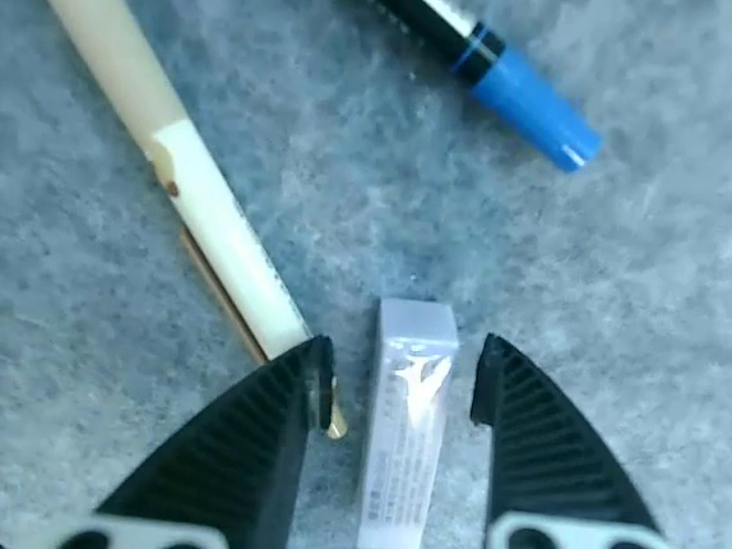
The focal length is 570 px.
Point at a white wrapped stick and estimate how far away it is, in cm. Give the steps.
Position in the image: (407, 409)
Endpoints: (368, 422), (443, 430)
Size in pixels = sqrt((443 - 368)^2 + (430 - 422)^2) = 75 px
Actual size ≈ 1.6 cm
Distance = focal length * actual size / size in pixels = 570 * 1.6 / 75 = 12.2 cm
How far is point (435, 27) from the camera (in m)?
0.099
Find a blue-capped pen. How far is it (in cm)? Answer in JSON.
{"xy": [513, 96], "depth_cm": 10.3}
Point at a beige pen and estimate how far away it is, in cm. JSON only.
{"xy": [156, 128], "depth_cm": 10.7}
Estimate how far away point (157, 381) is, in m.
0.140
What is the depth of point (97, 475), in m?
0.152
